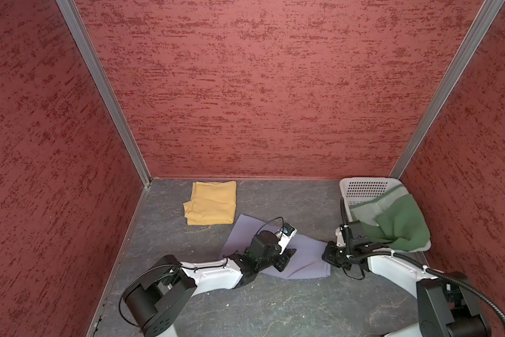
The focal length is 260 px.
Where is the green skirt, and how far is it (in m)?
(395, 216), 1.002 m
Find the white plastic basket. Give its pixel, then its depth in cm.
(353, 190), 114.4 cm
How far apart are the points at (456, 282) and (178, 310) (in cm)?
50.5
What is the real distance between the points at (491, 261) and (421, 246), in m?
0.18
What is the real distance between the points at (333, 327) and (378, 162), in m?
0.78
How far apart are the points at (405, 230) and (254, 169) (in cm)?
69.1
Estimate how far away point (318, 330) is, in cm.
81.8
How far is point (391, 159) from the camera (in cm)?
120.1
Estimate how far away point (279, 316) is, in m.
0.84
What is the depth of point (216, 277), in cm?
56.9
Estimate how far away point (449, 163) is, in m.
0.92
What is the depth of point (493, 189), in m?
0.74
